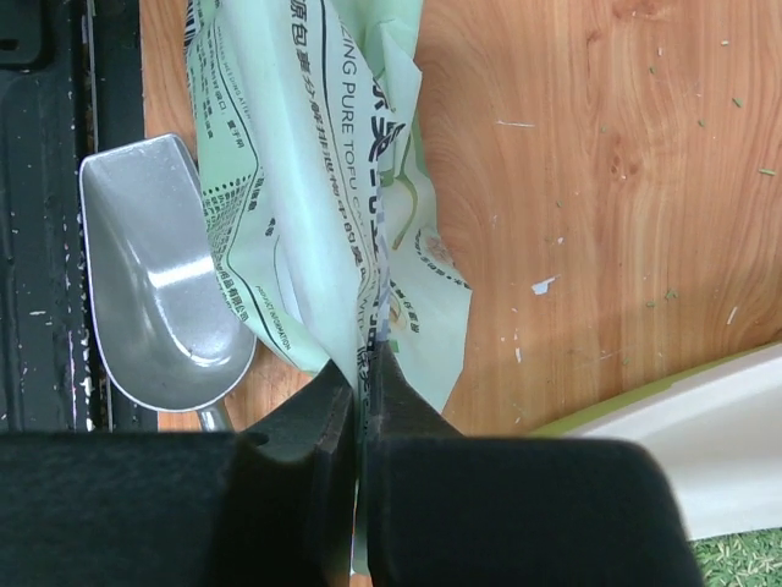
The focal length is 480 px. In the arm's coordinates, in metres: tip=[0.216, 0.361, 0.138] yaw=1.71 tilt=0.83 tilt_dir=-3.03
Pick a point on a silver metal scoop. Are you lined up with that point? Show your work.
Silver metal scoop: pixel (175, 349)
Spot straight below the gripper: (368, 317)
Gap right in the image ≈ -0.108 m
Gap up in the image ≈ -0.018 m
Image right, in the arm's axes = (cos(yaw), sin(yaw)) = (cos(1.71), sin(1.71)) = (-0.139, 0.990)
Image up, in the arm's axes = (-sin(yaw), cos(yaw)) = (-0.990, -0.139)
Move = gap right × image right + gap up × image up = -0.108 × (-0.139, 0.990) + (-0.018) × (-0.990, -0.139) = (0.033, -0.104) m
Target = tip + move = (0.216, 0.361) + (0.033, -0.104) = (0.249, 0.257) m
Length of the move = √(0.033² + (-0.104)²) = 0.109 m
Lined up (within 0.02 m)? 0.109 ≥ 0.02, so no
